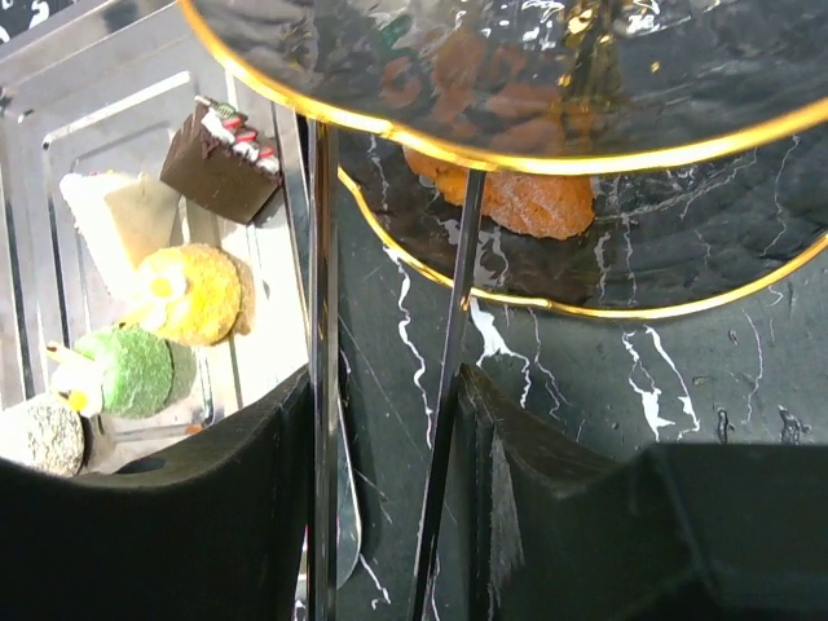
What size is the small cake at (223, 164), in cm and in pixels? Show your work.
Actual size ~ 4.4 cm
Endpoints: (200, 206), (247, 125)
Apparent size = sqrt((247 - 200)**2 + (206 - 125)**2) = 94 px
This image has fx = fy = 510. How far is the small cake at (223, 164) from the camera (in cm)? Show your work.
Depth = focal length * actual size / apparent size = 510 * 4.4 / 94 = 23.9 cm
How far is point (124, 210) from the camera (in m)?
0.26
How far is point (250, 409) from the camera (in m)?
0.10
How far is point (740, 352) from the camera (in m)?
0.19
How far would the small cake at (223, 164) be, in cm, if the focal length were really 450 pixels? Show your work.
Depth = focal length * actual size / apparent size = 450 * 4.4 / 94 = 21.1 cm
